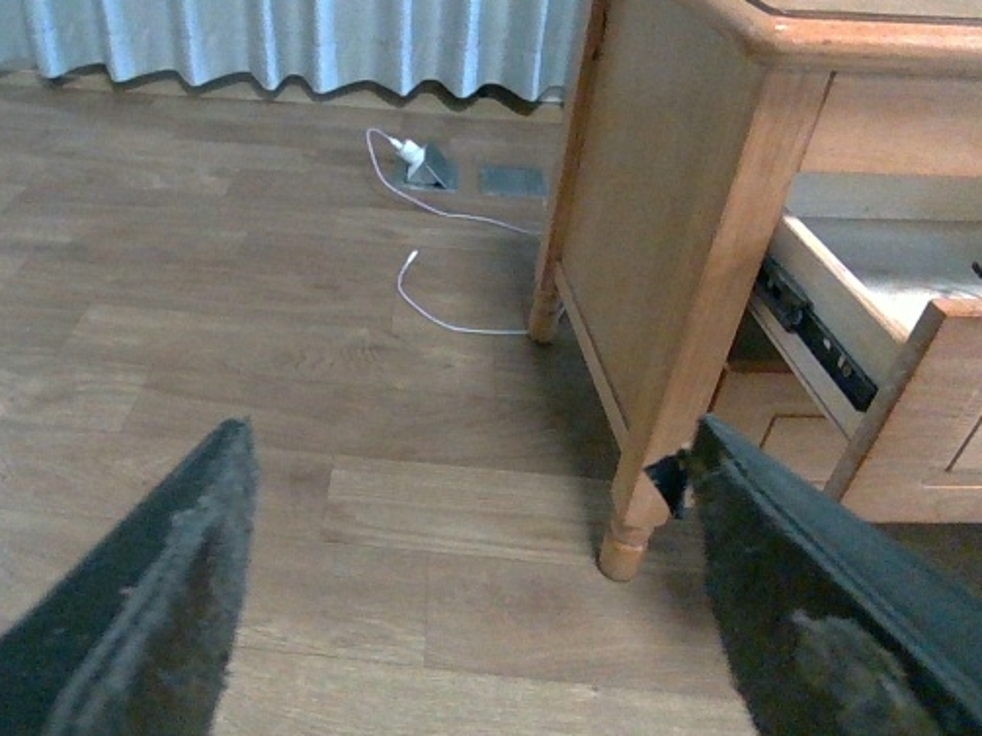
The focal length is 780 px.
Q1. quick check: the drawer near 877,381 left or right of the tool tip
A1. Right

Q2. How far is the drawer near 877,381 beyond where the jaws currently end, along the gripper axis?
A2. 9.8 inches

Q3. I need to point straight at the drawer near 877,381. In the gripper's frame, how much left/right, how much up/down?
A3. Right by 9.8 inches, then down by 6.7 inches

